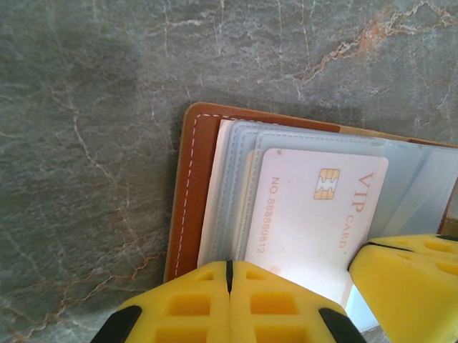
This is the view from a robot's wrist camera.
the pale pinkish-white credit card at [315, 207] left-right offset relative to the gripper ... Right by 0.030 m
camera-to-pale pinkish-white credit card at [315, 207] distance ... 0.099 m
